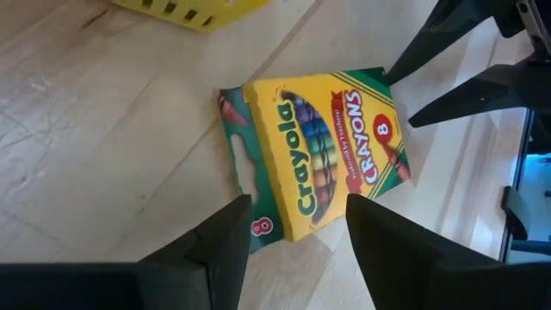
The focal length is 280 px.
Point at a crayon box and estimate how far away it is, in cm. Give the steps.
Location: (314, 125)
Opposite edges: (300, 78), (332, 220)
Size in pixels = sqrt((332 - 300)**2 + (220 - 78)**2) = 146 px
True size ~ 6.8 cm
Distance = focal length * true size / size in pixels = 280 * 6.8 / 146 = 13.0 cm
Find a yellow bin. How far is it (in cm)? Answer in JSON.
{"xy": [203, 15], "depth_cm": 10.4}
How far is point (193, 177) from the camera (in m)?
0.11
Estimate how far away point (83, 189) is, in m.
0.09
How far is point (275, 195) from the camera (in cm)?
11.8
